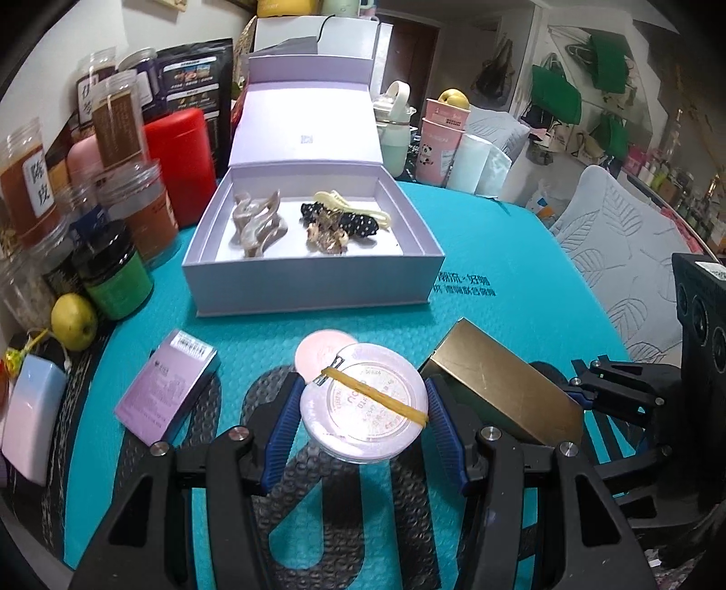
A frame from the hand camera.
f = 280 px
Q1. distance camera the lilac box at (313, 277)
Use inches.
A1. 8.6 in

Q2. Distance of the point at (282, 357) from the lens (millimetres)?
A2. 210 mm

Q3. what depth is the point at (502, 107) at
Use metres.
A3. 1.507 m

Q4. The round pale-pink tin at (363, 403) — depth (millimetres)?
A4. 108 mm

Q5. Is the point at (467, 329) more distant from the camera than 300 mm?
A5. nope

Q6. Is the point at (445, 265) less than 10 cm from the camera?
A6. nope

